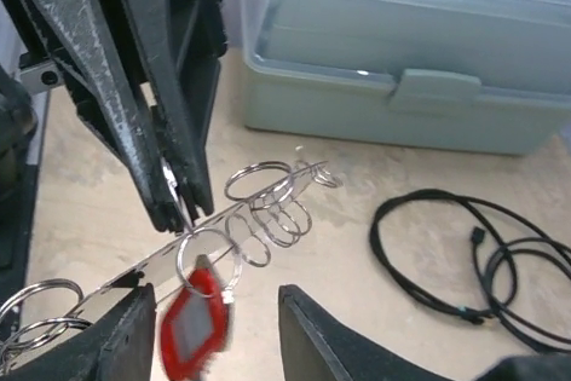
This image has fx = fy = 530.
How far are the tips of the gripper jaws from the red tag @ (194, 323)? 2 cm.
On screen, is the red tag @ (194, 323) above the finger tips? No.
